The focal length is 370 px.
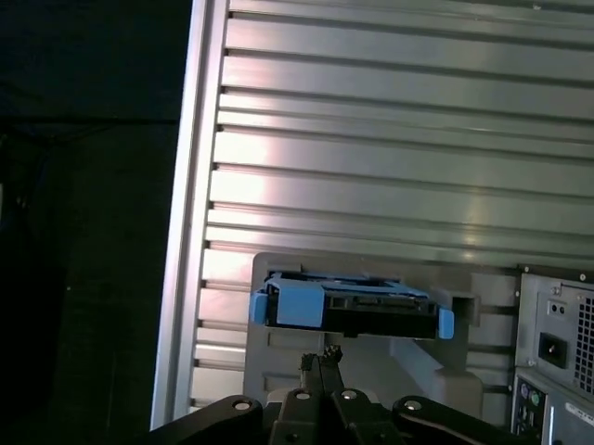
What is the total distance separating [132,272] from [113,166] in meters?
0.349

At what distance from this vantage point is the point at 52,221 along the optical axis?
118.2 cm

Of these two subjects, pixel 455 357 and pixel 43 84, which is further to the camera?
pixel 43 84

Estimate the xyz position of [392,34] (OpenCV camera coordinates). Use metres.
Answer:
(0.099, -0.198, 0.374)

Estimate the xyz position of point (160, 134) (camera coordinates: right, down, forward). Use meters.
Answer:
(-0.440, -0.301, 1.191)

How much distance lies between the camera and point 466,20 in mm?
373

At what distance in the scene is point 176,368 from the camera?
37.0cm

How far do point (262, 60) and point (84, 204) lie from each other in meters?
1.041

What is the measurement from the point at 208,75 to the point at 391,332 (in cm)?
30.8

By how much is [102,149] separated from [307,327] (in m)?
1.208

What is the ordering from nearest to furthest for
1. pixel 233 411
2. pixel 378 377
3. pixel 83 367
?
pixel 233 411 < pixel 378 377 < pixel 83 367

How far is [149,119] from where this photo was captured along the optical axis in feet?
3.903

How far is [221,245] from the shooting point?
37.2 cm

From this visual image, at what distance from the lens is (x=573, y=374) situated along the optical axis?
0.302 metres

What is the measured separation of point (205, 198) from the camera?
372mm

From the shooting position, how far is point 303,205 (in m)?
0.372

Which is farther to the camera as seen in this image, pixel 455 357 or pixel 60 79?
pixel 60 79

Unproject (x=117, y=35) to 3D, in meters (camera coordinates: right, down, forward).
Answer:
(-0.596, -0.643, 1.217)

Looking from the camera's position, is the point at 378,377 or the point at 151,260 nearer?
the point at 378,377

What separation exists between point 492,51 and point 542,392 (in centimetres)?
32.9

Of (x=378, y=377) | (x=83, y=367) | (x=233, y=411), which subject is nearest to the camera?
(x=233, y=411)

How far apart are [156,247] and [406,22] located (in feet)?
3.338

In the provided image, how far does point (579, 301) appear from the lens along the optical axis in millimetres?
303
